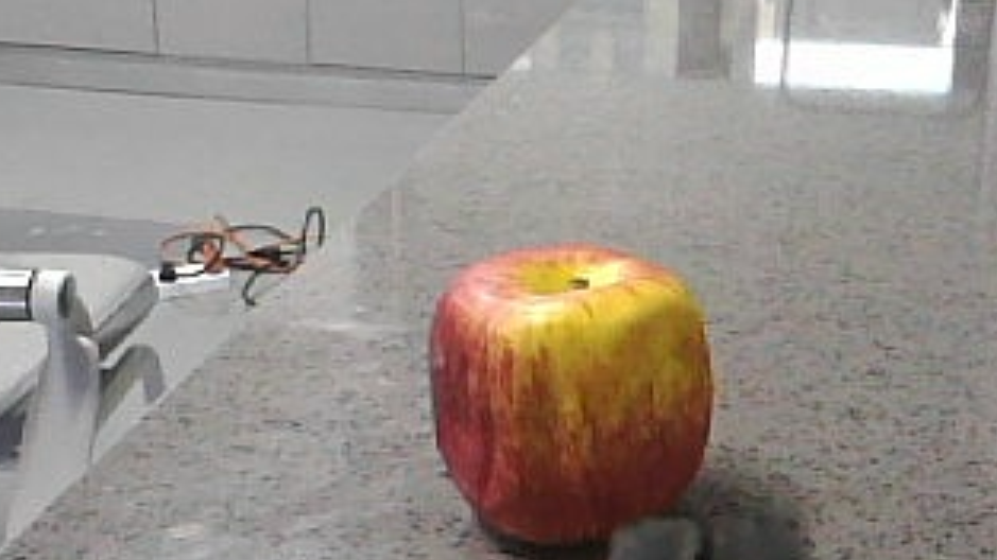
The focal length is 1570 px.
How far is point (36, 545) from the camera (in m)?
0.385
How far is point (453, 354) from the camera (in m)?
0.382
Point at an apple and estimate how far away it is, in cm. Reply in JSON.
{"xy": [571, 392], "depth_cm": 36.6}
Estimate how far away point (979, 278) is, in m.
0.595
